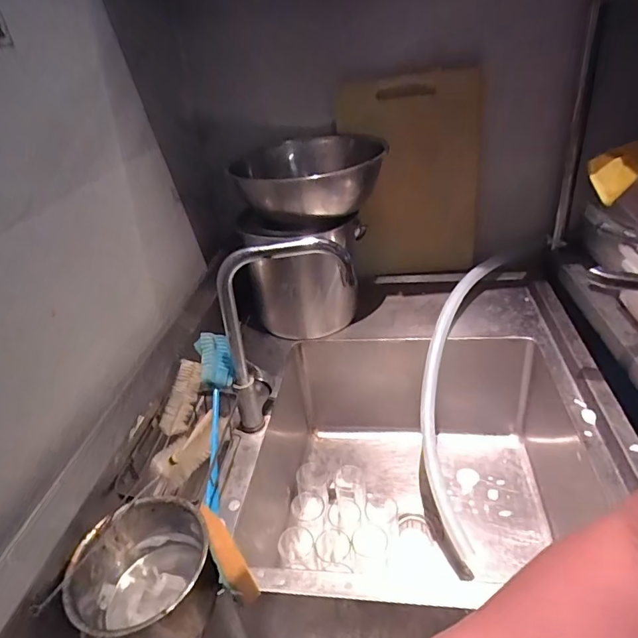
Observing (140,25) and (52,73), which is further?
(140,25)

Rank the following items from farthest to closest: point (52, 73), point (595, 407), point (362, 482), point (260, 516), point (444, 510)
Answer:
point (362, 482) → point (260, 516) → point (444, 510) → point (595, 407) → point (52, 73)

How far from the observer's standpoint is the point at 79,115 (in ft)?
2.466

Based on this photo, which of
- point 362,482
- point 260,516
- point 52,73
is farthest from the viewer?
point 362,482

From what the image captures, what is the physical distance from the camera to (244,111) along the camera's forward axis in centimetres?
126.4

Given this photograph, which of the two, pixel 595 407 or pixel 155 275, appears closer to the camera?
pixel 595 407

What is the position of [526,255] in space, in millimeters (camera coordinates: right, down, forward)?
(515, -159, 1141)

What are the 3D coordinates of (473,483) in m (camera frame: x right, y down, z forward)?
(0.340, 0.362, 1.015)

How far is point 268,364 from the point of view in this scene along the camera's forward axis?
3.385 ft

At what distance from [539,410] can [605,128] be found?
0.639 metres

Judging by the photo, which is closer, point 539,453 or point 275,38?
point 275,38

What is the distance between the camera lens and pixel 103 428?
2.096 ft

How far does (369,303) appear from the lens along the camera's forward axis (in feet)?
3.864

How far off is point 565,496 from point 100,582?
92.5 centimetres

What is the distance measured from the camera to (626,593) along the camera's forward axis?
0.291 meters

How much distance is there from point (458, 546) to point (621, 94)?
3.064ft

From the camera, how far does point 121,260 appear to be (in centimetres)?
84.1

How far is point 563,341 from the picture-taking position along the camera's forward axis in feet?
3.000

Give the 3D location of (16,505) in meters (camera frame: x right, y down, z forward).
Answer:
(-0.351, 0.216, 0.536)

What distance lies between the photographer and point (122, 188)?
2.773 ft

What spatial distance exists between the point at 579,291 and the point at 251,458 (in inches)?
31.37

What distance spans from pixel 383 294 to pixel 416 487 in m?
0.470

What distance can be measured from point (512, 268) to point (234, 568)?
951 millimetres
